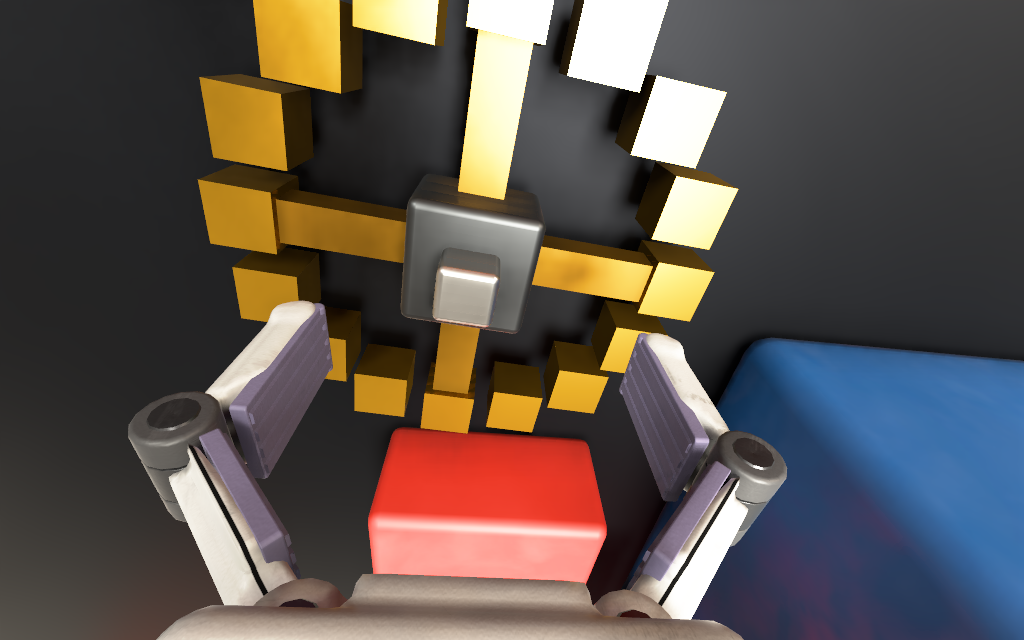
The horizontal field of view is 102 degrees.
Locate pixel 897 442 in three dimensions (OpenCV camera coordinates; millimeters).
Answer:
(180, 57, 196)

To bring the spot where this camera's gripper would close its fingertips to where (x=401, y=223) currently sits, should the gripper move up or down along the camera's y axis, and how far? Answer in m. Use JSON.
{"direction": "up", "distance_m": 0.052}

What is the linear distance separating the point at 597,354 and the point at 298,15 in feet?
0.64

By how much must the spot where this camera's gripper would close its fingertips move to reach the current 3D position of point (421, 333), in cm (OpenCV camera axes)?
(-4.9, 0.0, 13.5)

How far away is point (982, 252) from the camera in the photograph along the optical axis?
0.25m

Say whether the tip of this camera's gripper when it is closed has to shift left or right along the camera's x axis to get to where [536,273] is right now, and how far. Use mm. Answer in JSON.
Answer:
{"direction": "right", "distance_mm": 21}

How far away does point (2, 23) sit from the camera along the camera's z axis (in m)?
0.18

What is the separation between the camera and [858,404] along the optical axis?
21.7cm

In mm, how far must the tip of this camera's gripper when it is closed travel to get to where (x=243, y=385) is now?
66

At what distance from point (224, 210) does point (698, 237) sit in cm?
20.6

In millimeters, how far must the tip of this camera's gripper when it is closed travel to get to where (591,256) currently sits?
86

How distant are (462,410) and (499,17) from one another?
0.612 feet

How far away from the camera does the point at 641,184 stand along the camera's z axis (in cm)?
22.2

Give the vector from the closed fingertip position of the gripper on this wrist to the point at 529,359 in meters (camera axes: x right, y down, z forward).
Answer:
(0.021, 0.018, 0.148)

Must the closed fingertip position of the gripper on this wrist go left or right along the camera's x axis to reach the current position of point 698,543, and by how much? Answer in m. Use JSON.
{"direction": "right", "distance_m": 0.043}

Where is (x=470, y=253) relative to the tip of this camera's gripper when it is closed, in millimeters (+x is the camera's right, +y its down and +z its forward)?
(-7, -36, 30)

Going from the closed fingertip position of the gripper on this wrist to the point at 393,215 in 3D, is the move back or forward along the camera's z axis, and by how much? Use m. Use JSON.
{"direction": "forward", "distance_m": 0.054}

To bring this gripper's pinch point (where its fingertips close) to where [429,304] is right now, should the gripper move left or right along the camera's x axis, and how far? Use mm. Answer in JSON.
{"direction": "left", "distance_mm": 27}

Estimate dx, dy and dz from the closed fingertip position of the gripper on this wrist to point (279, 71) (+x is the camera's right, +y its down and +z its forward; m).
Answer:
(-0.074, -0.099, 0.015)

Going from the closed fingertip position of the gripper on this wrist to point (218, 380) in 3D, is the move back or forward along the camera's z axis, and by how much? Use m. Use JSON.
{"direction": "back", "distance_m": 0.042}
